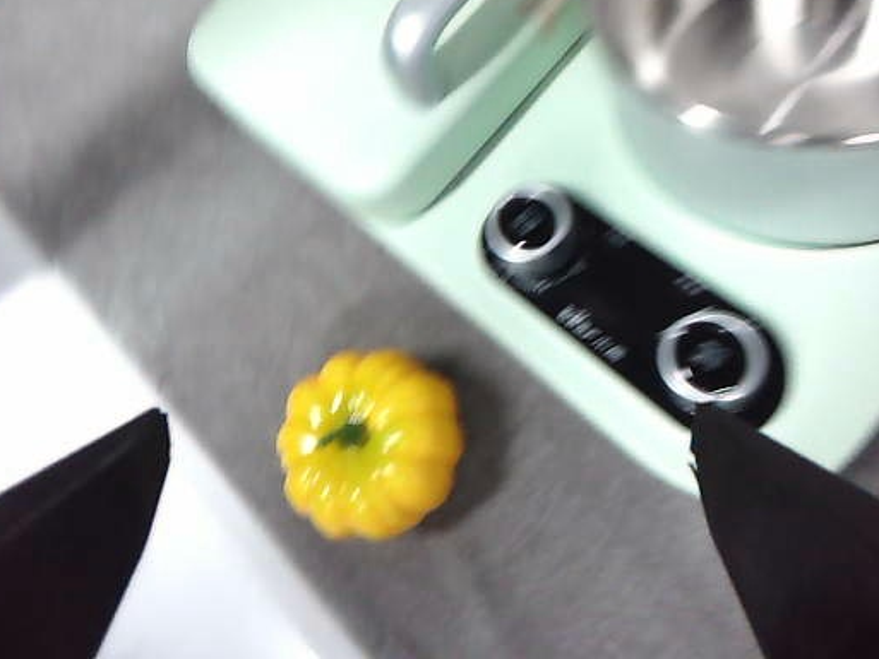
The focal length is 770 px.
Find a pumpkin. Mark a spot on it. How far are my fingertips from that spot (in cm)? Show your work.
Where the fingertips would meet: at (436, 431), depth ≈ 12.3 cm
Pumpkin: at (369, 444), depth ≈ 31.8 cm
Ahead = object depth - fingertip depth = 31.8 - 12.3 = 19.5 cm
Right of the fingertips ≈ -2.6 cm
Down from the fingertips ≈ 5.2 cm
Straight-line distance = sqrt(ahead^2 + right^2 + down^2) = sqrt(19.5^2 + (-2.6)^2 + 5.2^2) = 20.3 cm
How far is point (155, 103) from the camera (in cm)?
51.5
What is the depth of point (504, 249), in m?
0.306
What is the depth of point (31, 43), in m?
0.583
